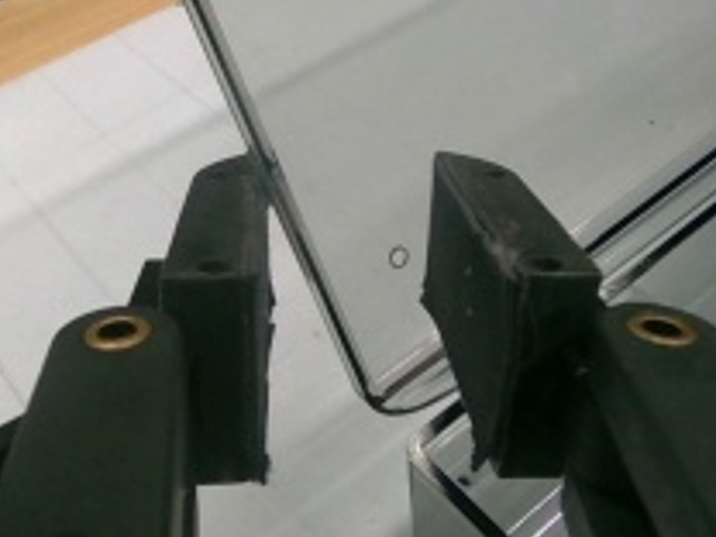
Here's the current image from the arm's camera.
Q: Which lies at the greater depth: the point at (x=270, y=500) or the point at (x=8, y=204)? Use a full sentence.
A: Comparing the point at (x=8, y=204) and the point at (x=270, y=500), the more distant object is the point at (x=8, y=204).
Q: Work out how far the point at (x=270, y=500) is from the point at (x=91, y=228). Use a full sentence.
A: The straight-line distance between the point at (x=270, y=500) and the point at (x=91, y=228) is 9.4 centimetres.
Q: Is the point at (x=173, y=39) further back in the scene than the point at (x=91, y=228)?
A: yes
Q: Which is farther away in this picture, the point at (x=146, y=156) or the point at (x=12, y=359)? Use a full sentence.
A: Between the point at (x=146, y=156) and the point at (x=12, y=359), the greater distance from the camera belongs to the point at (x=146, y=156).
